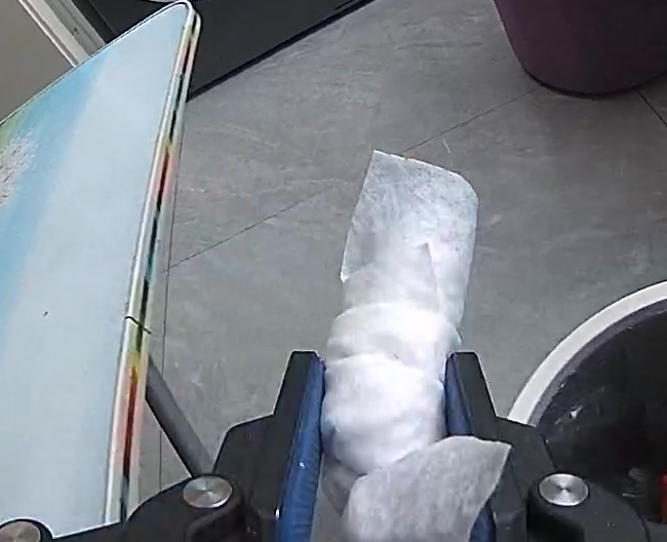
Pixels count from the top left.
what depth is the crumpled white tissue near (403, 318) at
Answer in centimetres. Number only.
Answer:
12.6
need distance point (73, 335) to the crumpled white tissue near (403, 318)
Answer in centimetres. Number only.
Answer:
18.1
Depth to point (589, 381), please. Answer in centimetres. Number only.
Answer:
36.6
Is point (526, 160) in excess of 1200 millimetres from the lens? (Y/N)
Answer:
N
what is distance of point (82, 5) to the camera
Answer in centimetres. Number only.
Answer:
121.6
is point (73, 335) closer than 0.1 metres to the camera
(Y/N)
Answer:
N
